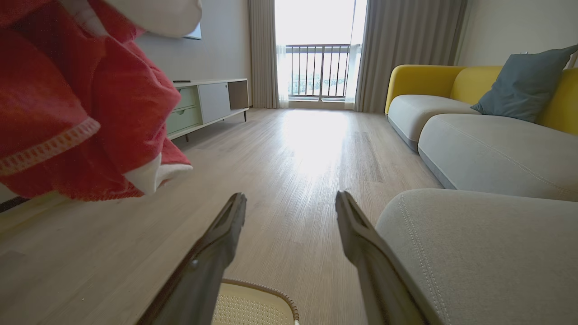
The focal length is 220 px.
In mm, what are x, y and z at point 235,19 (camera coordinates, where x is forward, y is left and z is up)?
(2794, 667, 1808)

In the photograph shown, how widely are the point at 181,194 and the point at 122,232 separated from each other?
1.022 feet

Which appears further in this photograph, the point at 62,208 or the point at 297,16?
the point at 297,16

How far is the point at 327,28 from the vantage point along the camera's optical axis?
3123mm

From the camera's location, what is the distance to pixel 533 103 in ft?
3.493

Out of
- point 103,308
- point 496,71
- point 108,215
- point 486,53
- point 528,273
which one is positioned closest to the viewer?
point 528,273

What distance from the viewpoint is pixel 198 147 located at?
1843 millimetres

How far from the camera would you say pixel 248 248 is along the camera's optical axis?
2.632 ft

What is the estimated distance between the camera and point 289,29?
127.36 inches

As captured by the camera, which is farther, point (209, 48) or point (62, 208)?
point (209, 48)

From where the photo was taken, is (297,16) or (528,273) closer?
(528,273)

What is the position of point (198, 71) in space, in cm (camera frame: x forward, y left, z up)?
(225.5, 91.1, 91.8)

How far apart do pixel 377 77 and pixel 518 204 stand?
3085 mm

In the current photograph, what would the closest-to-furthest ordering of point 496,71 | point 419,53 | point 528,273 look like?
point 528,273, point 496,71, point 419,53

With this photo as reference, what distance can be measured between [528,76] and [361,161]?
0.976 meters

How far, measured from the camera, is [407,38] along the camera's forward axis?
9.360 ft

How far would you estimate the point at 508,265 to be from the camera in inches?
11.14

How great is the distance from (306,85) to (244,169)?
8.172 ft

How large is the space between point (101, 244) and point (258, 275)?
635 mm

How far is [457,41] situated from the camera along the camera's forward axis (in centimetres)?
268.2

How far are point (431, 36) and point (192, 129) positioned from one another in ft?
10.083

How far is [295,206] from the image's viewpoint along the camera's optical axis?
41.00 inches

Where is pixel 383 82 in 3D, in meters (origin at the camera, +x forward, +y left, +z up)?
(3.107, -1.326, 1.119)
